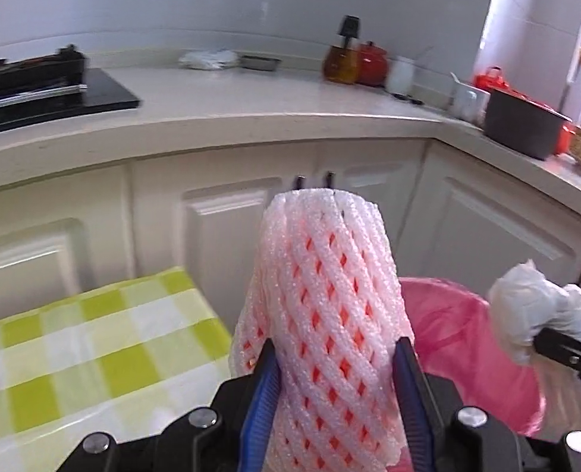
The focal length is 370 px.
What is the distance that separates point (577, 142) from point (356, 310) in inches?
33.80

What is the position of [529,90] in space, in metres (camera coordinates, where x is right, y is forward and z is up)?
(0.769, 0.960, 0.505)

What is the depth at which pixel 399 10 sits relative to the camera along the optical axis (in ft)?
3.043

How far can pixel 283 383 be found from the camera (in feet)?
0.372

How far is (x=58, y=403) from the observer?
10.81 inches

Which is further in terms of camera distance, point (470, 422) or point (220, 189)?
point (220, 189)

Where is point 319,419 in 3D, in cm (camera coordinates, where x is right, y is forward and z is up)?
(0.8, 10.9, -6.0)

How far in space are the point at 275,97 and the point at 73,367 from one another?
47.2 cm

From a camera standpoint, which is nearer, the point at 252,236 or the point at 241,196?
the point at 241,196

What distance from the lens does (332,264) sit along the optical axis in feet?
0.382

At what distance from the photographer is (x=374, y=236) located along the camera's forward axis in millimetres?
126

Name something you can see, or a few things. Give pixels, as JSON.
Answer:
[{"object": "foam net", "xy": [325, 338]}]

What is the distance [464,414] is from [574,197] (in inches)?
23.84

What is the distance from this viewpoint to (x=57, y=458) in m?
0.227

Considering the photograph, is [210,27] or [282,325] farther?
[210,27]

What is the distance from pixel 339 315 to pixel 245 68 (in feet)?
3.051

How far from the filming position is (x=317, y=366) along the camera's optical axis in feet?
0.356

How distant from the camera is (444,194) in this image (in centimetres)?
73.0
